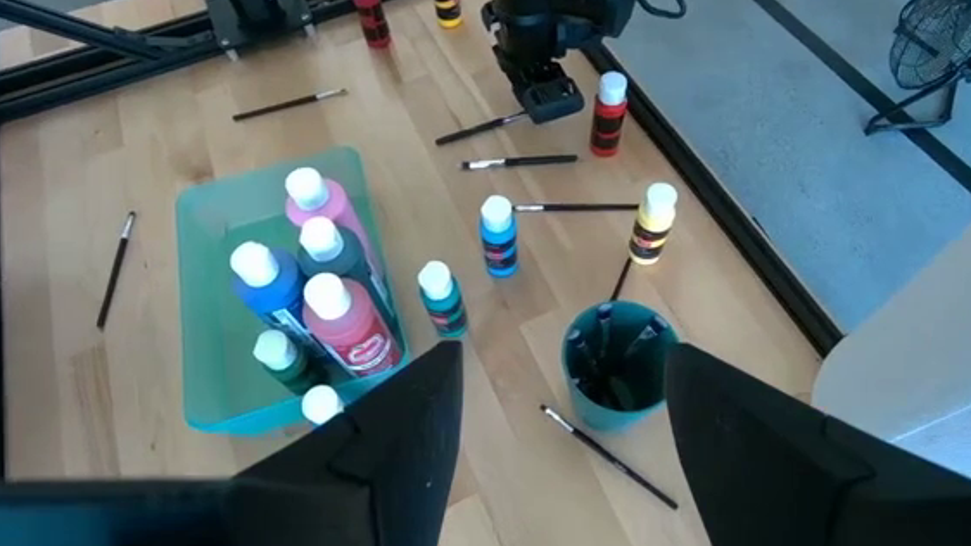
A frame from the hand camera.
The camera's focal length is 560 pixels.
Which way, rightward or leftward in the camera's view, must the blue bottle at pixel x=498, y=222 be slid to knock into the pink bottle at pixel x=344, y=323? Format: JSON
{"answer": "leftward"}
A hand sweeping in sideways from the left side of the frame would come level with which one first, the blue bottle at pixel x=498, y=222 or the pink bottle at pixel x=344, y=323? Format: JSON
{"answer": "the pink bottle"}
Should a planner that only sees the left half of the picture be able to grasp the yellow paint bottle at pixel x=655, y=215? Format: JSON
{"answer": "no"}
